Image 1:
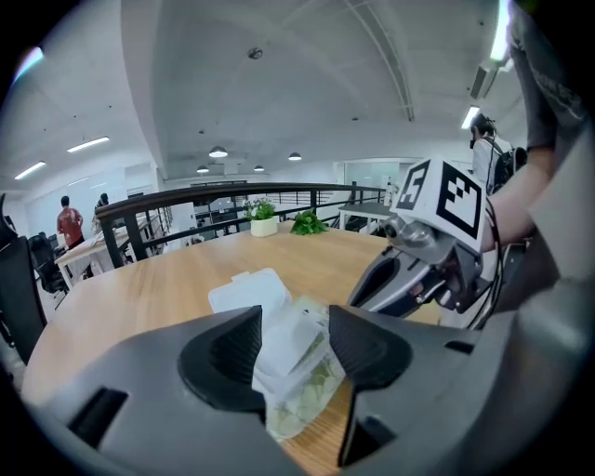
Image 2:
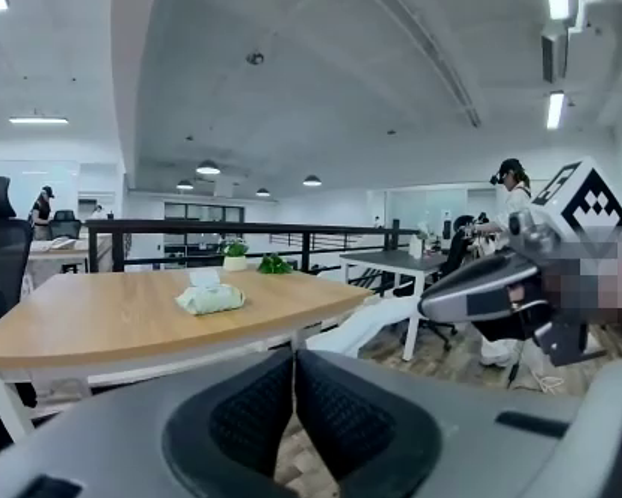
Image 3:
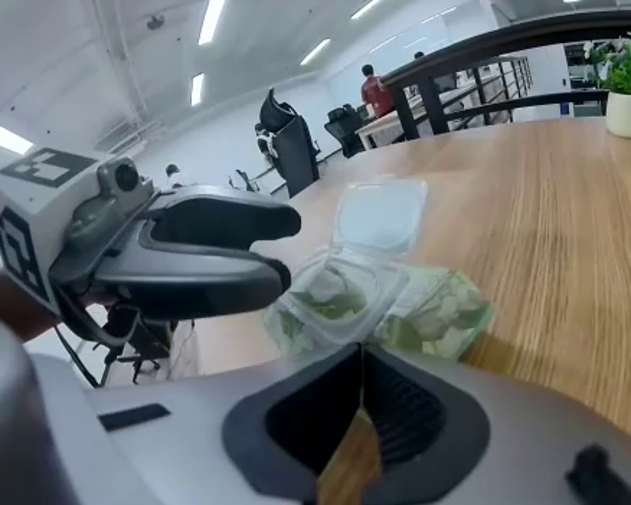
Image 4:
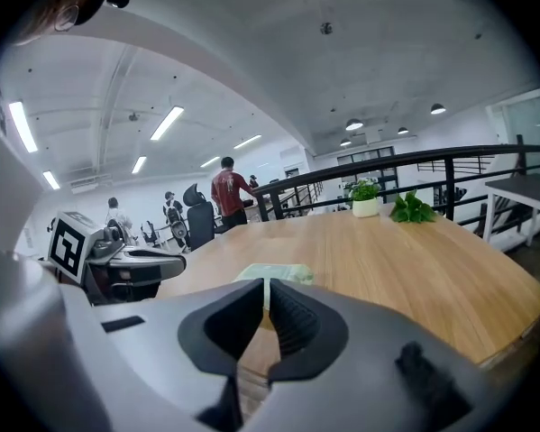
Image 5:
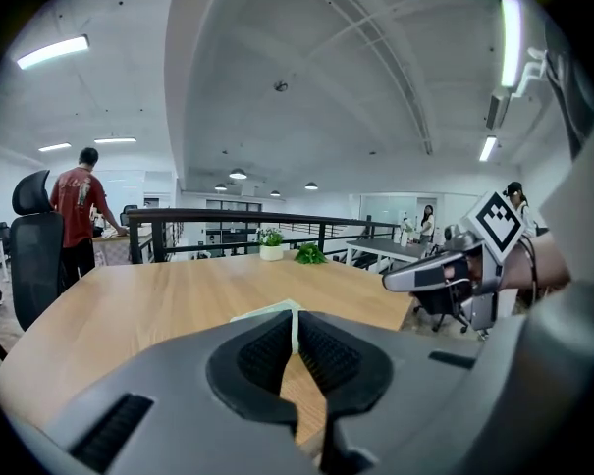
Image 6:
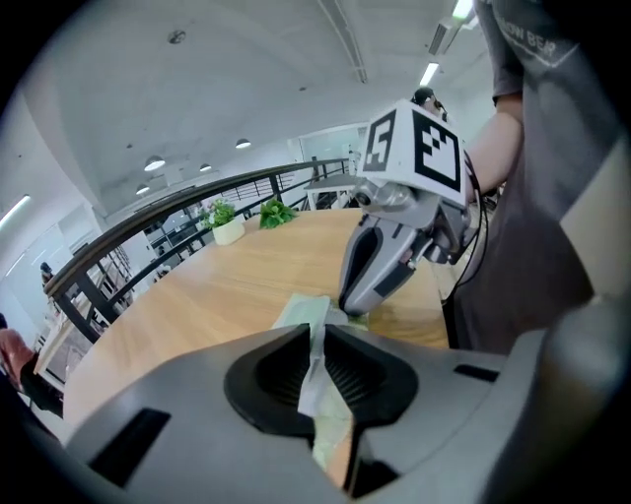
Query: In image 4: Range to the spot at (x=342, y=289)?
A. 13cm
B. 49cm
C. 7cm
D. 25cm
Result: D. 25cm
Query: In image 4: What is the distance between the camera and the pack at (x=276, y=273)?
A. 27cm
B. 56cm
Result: A. 27cm
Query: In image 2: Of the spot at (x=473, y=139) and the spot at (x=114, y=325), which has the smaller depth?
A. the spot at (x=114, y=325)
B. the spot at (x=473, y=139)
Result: A. the spot at (x=114, y=325)
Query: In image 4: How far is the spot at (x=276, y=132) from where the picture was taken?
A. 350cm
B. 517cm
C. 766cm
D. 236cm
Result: B. 517cm
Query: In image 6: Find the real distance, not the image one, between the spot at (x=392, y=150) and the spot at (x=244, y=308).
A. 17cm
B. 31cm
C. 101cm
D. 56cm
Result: B. 31cm
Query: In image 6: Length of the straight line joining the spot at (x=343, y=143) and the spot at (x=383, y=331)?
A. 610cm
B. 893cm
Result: A. 610cm
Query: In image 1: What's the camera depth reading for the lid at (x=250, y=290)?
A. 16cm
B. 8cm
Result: A. 16cm
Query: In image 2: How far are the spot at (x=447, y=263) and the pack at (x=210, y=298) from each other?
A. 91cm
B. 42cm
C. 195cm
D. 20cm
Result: C. 195cm
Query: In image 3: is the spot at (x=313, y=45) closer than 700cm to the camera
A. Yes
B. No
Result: A. Yes
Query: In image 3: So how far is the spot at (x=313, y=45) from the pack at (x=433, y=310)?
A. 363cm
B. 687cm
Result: B. 687cm
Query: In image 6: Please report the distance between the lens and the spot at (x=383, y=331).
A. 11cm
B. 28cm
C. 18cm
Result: C. 18cm
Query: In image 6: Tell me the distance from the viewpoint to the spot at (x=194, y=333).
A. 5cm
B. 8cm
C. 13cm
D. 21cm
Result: D. 21cm
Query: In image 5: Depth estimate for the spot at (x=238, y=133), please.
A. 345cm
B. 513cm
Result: A. 345cm
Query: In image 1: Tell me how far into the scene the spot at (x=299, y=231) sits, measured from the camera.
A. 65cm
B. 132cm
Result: A. 65cm
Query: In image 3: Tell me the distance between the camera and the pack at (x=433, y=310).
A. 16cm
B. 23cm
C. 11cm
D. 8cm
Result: C. 11cm
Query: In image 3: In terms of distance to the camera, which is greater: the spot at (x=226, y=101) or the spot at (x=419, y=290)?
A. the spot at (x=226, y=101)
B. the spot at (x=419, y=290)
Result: A. the spot at (x=226, y=101)
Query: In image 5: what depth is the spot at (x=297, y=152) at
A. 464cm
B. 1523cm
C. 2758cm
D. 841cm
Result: A. 464cm
